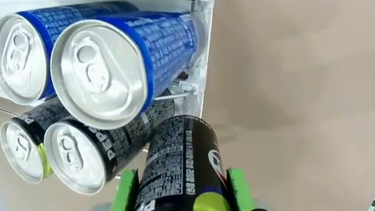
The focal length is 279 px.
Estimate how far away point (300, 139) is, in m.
0.258
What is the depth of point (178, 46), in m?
0.164
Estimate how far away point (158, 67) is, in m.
0.132
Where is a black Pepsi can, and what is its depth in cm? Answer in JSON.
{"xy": [175, 164], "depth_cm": 13.4}
